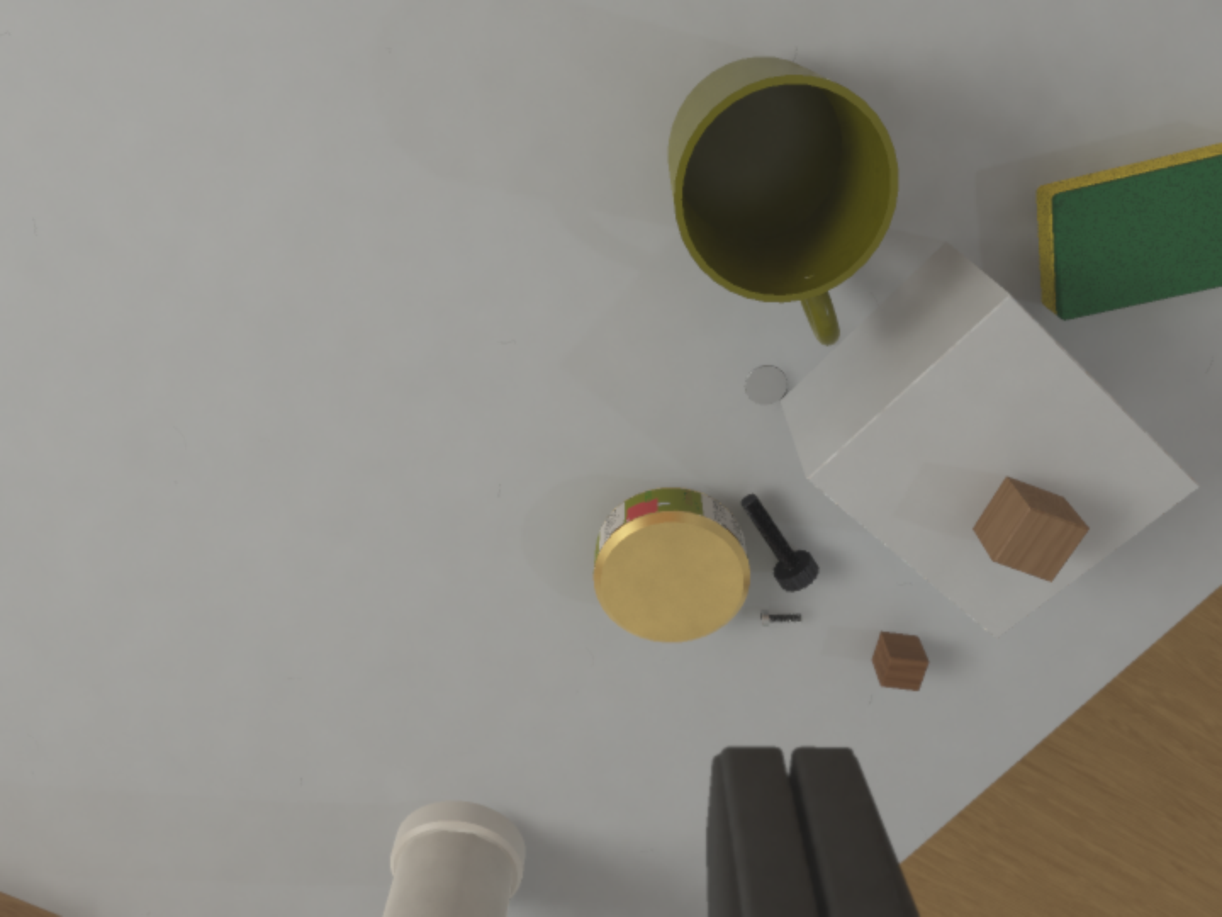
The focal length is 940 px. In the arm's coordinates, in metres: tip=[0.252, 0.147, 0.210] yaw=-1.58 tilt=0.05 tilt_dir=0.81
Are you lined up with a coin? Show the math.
Coin: at (766, 384)
Spot straight below the gripper: (685, 242)
Gap right in the picture ≈ 0.050 m
Gap up in the picture ≈ -0.097 m
Picture right, in the arm's axes = (cos(yaw), sin(yaw)) = (cos(-1.58), sin(-1.58)) = (-0.009, -1.000)
Picture up, in the arm's axes = (-sin(yaw), cos(yaw)) = (1.000, -0.009)
Move = gap right × picture right + gap up × picture up = 0.050 × (-0.009, -1.000) + (-0.097) × (1.000, -0.009) = (-0.097, -0.049) m
Goal = tip + move = (0.252, 0.147) + (-0.097, -0.049) = (0.155, 0.098) m
Distance to move = √((-0.097)² + (-0.049)²) = 0.109 m
Lined up (within 0.02 m)? 0.109 ≥ 0.02, so no
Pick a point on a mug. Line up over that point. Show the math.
Mug: at (781, 184)
Spot straight below the gripper: (685, 242)
Gap right in the picture ≈ 0.048 m
Gap up in the picture ≈ 0.004 m
Picture right, in the arm's axes = (cos(yaw), sin(yaw)) = (cos(-1.58), sin(-1.58)) = (-0.009, -1.000)
Picture up, in the arm's axes = (-sin(yaw), cos(yaw)) = (1.000, -0.009)
Move = gap right × picture right + gap up × picture up = 0.048 × (-0.009, -1.000) + 0.004 × (1.000, -0.009) = (0.004, -0.048) m
Goal = tip + move = (0.252, 0.147) + (0.004, -0.048) = (0.256, 0.099) m
Distance to move = √(0.004² + (-0.048)²) = 0.048 m
Lined up before moving (within 0.02 m)? 0.048 ≥ 0.02, so no
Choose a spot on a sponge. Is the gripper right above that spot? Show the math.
Sponge: at (1131, 233)
Spot straight below the gripper: (685, 242)
Gap right in the picture ≈ 0.204 m
Gap up in the picture ≈ -0.011 m
Picture right, in the arm's axes = (cos(yaw), sin(yaw)) = (cos(-1.58), sin(-1.58)) = (-0.009, -1.000)
Picture up, in the arm's axes = (-sin(yaw), cos(yaw)) = (1.000, -0.009)
Move = gap right × picture right + gap up × picture up = 0.204 × (-0.009, -1.000) + (-0.011) × (1.000, -0.009) = (-0.013, -0.204) m
Goal = tip + move = (0.252, 0.147) + (-0.013, -0.204) = (0.239, -0.057) m
Distance to move = √((-0.013)² + (-0.204)²) = 0.204 m
Lined up (within 0.02 m)? 0.204 ≥ 0.02, so no
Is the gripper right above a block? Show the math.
Block: at (1029, 528)
Spot straight below the gripper: (685, 242)
Gap right in the picture ≈ 0.146 m
Gap up in the picture ≈ -0.112 m
Picture right, in the arm's axes = (cos(yaw), sin(yaw)) = (cos(-1.58), sin(-1.58)) = (-0.009, -1.000)
Picture up, in the arm's axes = (-sin(yaw), cos(yaw)) = (1.000, -0.009)
Move = gap right × picture right + gap up × picture up = 0.146 × (-0.009, -1.000) + (-0.112) × (1.000, -0.009) = (-0.113, -0.145) m
Goal = tip + move = (0.252, 0.147) + (-0.113, -0.145) = (0.139, 0.002) m
Distance to move = √((-0.113)² + (-0.145)²) = 0.184 m
Lined up (within 0.02 m)? 0.184 ≥ 0.02, so no
